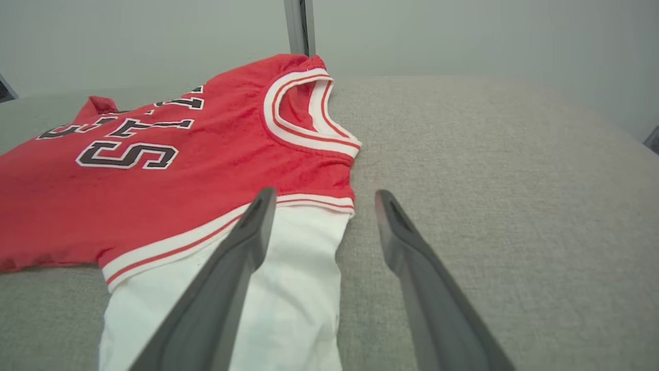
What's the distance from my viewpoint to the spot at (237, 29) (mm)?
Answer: 605
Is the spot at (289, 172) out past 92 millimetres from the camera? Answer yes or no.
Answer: Yes.
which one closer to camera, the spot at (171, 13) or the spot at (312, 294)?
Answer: spot at (312, 294)
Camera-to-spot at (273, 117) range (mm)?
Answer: 230
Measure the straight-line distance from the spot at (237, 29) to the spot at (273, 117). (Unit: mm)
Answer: 517
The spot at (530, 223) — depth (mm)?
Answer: 161
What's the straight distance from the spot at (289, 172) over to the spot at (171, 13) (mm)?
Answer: 658
